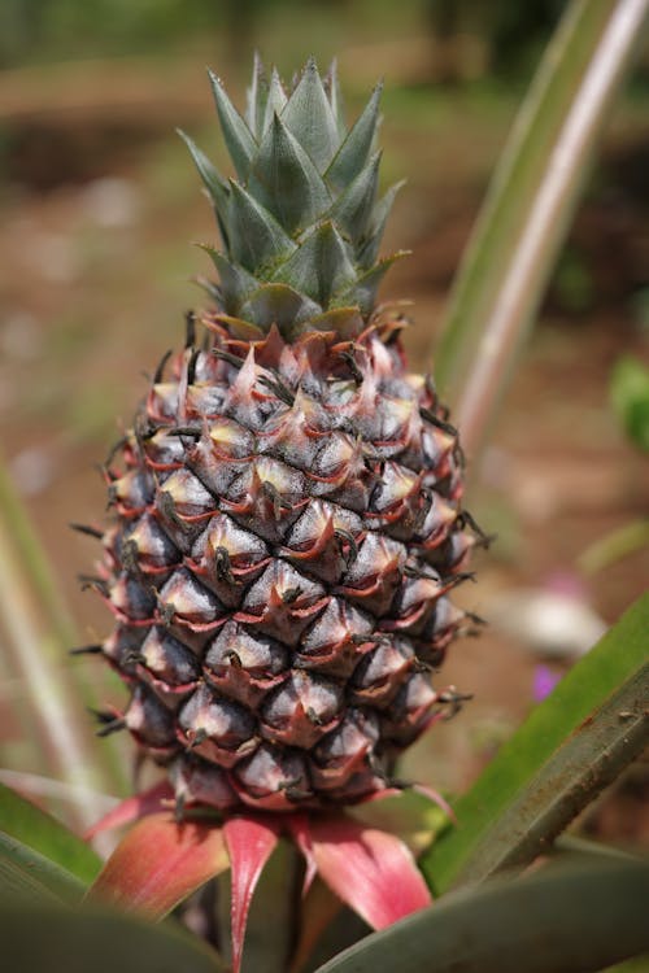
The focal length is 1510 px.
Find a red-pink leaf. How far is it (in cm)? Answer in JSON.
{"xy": [161, 864], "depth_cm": 42.0}
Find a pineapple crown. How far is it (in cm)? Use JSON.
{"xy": [297, 208], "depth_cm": 41.8}
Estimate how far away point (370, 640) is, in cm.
40.7
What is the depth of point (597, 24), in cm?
54.2
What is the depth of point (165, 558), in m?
0.413
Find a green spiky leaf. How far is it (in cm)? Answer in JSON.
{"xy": [287, 179], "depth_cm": 41.2}
